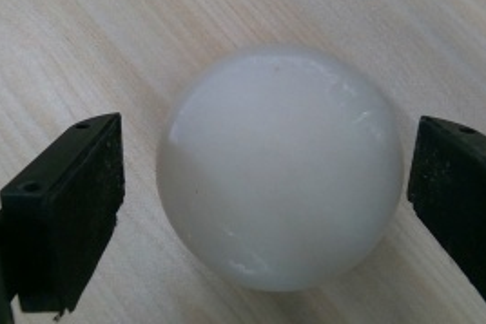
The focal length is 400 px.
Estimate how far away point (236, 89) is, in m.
0.100
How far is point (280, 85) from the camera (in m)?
0.100
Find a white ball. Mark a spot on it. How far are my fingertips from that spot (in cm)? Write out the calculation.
Where the fingertips would meet: at (259, 129), depth ≈ 11.2 cm
White ball: at (280, 154), depth ≈ 9.8 cm
Forward = object depth - fingertip depth = 9.8 - 11.2 = -1.4 cm
Right of the fingertips ≈ 0.4 cm
Down from the fingertips ≈ 0.6 cm
Total distance = √(forward² + right² + down²) = √((-1.4)² + 0.4² + 0.6²) = 1.6 cm
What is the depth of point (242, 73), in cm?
10.1
